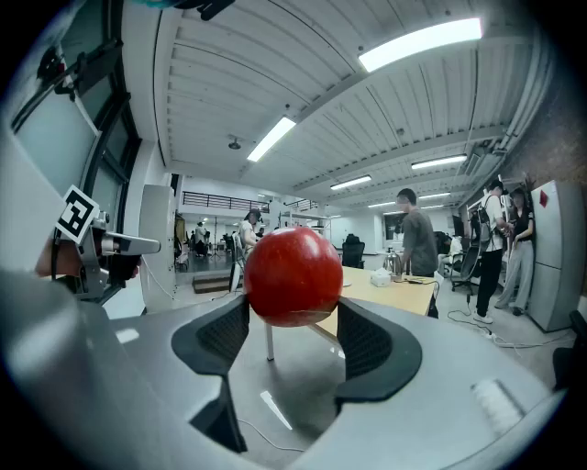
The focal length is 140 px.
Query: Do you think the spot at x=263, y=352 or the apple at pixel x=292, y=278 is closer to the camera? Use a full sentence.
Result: In this photo, of the spot at x=263, y=352 and the apple at pixel x=292, y=278, the one closer to the camera is the apple at pixel x=292, y=278.
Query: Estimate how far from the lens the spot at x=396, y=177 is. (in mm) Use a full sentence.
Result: In camera coordinates, the spot at x=396, y=177 has a depth of 3505 millimeters.
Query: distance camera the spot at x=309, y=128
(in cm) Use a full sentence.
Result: The camera is separated from the spot at x=309, y=128 by 197.6 centimeters.
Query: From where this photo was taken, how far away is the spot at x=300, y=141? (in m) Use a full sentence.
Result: The spot at x=300, y=141 is at a depth of 2.322 meters.
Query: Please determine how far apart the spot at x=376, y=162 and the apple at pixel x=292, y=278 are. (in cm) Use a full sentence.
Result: Taking depth into account, the spot at x=376, y=162 and the apple at pixel x=292, y=278 are 341.0 centimeters apart.
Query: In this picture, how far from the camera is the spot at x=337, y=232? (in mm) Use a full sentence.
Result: The spot at x=337, y=232 has a depth from the camera of 6112 millimeters.
